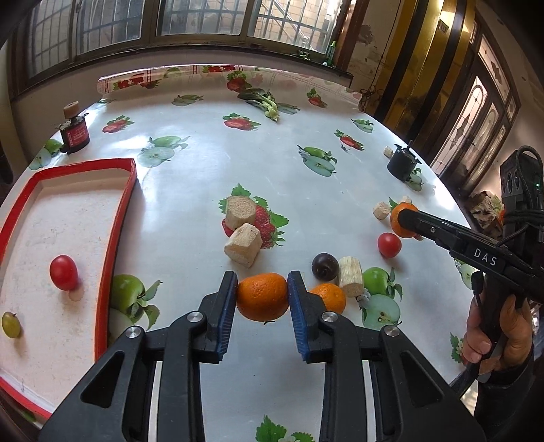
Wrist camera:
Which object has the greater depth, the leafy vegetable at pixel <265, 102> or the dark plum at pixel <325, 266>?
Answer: leafy vegetable
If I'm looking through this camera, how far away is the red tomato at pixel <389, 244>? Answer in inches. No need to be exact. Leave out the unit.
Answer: 9
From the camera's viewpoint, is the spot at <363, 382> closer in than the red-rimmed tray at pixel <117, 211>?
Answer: yes
